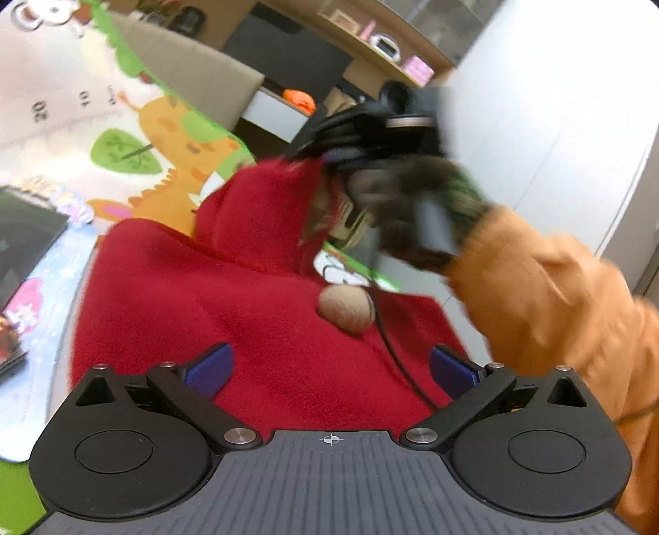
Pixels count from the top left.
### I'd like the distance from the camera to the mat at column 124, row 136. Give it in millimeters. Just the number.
426

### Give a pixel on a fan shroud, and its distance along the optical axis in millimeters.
not found

